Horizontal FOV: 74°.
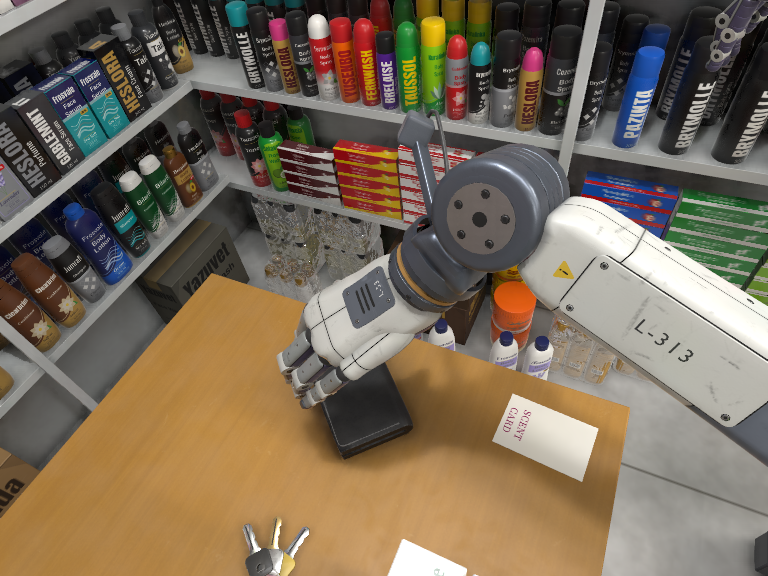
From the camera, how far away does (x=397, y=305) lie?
362mm

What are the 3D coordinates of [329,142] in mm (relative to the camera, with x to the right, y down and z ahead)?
(-157, -419, 1468)

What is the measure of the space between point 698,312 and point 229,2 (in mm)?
1280

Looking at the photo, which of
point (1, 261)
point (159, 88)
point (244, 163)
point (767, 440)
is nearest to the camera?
point (767, 440)

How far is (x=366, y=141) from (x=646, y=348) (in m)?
1.228

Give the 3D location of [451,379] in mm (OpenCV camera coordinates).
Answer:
(75, 102, 568)

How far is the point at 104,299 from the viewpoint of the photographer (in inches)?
47.96

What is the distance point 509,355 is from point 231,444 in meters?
0.880

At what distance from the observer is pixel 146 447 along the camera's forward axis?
55.0 centimetres

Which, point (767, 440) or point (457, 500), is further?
point (457, 500)

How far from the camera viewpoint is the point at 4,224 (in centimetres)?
96.5

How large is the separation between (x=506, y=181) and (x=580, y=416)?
0.341m

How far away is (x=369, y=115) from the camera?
43.95 inches

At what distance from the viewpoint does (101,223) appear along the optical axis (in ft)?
3.832

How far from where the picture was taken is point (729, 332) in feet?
0.826

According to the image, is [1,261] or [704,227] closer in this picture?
[704,227]

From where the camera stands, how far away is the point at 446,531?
0.467 m

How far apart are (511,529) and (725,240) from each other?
814 millimetres

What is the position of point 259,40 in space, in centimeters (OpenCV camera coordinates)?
(-26.9, -53.5, 110.2)

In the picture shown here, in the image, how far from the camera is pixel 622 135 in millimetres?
916

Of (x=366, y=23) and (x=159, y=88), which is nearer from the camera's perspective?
(x=366, y=23)

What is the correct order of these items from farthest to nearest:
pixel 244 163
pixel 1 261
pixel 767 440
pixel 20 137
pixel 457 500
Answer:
1. pixel 244 163
2. pixel 1 261
3. pixel 20 137
4. pixel 457 500
5. pixel 767 440

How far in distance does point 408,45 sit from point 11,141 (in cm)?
76.0
